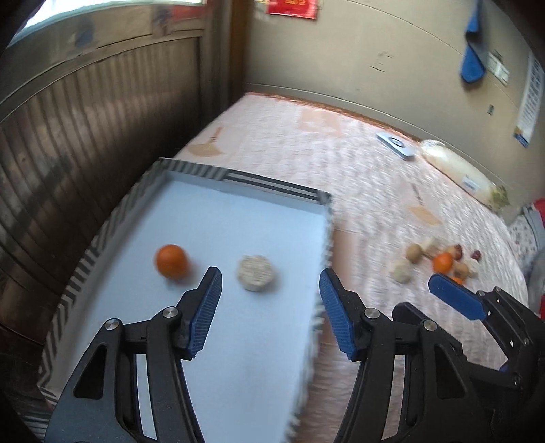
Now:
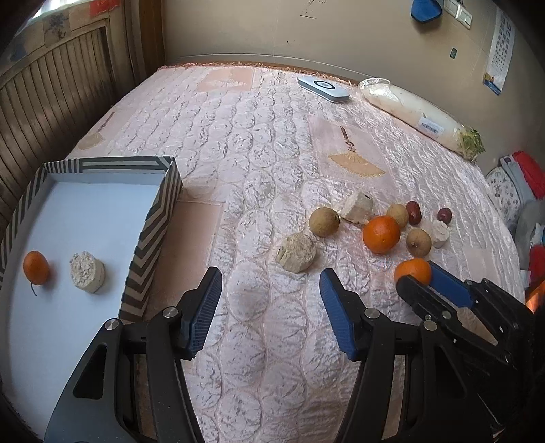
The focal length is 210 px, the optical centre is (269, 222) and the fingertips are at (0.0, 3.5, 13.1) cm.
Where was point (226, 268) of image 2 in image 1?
[363, 276]
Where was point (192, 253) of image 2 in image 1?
[341, 265]
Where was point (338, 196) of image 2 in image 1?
[417, 237]
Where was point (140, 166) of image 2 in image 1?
[299, 193]
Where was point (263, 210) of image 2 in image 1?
[377, 241]
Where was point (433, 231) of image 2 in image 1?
[469, 265]
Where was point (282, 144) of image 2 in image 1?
[380, 194]
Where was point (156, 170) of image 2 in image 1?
[313, 200]
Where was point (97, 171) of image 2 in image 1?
[243, 184]
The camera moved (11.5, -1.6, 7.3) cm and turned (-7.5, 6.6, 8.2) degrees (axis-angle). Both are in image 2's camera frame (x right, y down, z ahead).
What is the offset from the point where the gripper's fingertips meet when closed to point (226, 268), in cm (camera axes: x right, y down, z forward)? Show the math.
Match in image 1: (363, 276)
Lens distortion: too large to triangulate
Estimated depth ≈ 14.9 cm
Right of the camera ≈ -3.2 cm
Down from the camera ≈ 3.3 cm
From the fingertips = (right, down, depth) - fingertips = (-3.2, 3.3, 14.9) - (0.0, 3.5, 13.1) = (-3.2, -0.2, 1.8) cm
Between the fingers? no
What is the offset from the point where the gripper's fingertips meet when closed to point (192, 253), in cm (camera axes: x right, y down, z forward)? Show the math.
Match in image 1: (341, 265)
Lens distortion: too large to triangulate
Estimated depth ≈ 15.2 cm
Right of the camera ≈ -5.9 cm
Down from the camera ≈ 2.3 cm
From the fingertips = (right, down, depth) - fingertips = (-5.9, 2.3, 15.2) - (0.0, 3.5, 13.1) = (-5.9, -1.2, 2.1) cm
Between the fingers? no
